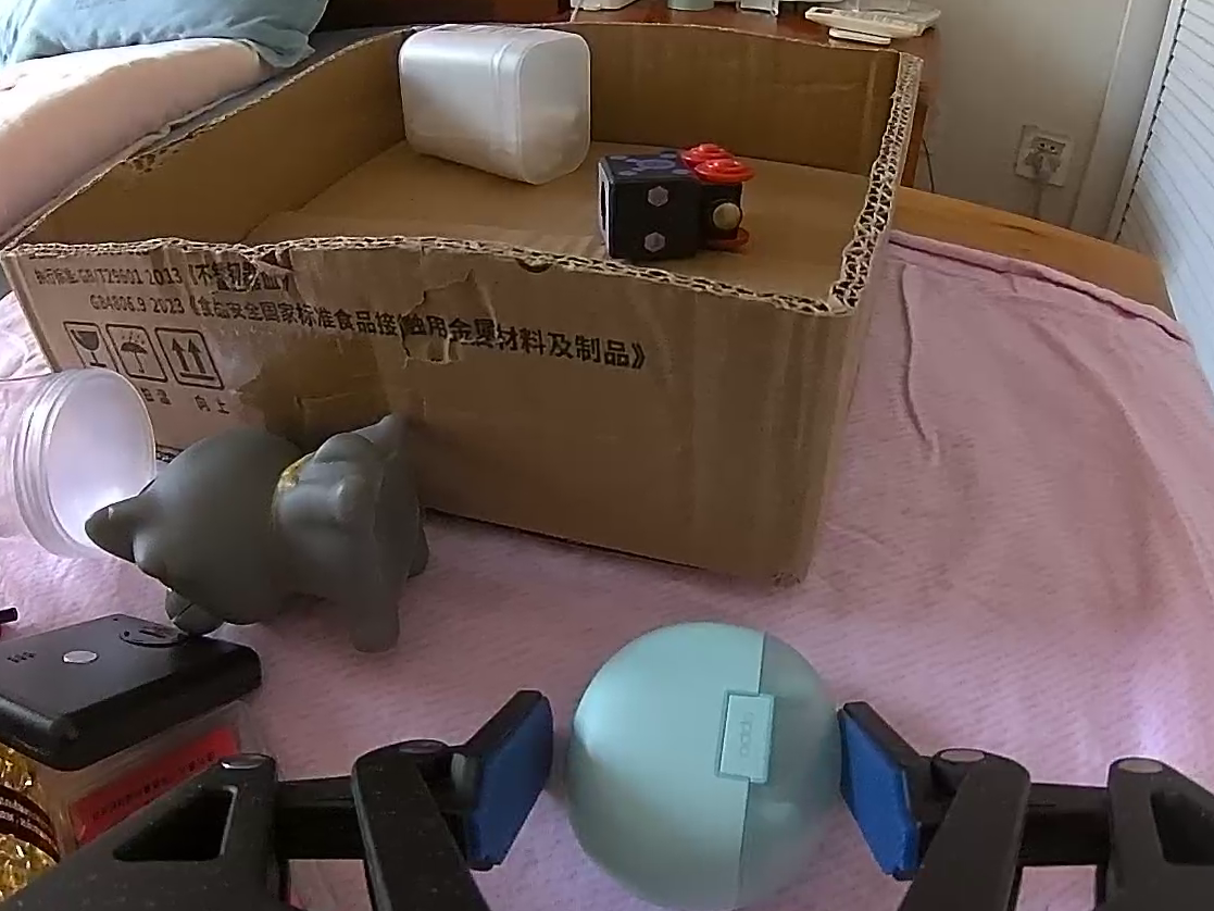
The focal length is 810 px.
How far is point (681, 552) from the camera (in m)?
0.181
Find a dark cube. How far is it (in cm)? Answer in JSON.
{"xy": [663, 201], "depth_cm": 24.2}
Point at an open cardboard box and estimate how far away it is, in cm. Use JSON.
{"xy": [527, 391], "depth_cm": 15.8}
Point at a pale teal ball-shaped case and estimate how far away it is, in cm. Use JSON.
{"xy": [690, 761], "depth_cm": 11.4}
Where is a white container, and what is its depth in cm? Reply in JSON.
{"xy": [495, 103], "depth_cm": 29.0}
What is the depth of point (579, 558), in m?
0.194
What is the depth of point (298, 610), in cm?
17.8
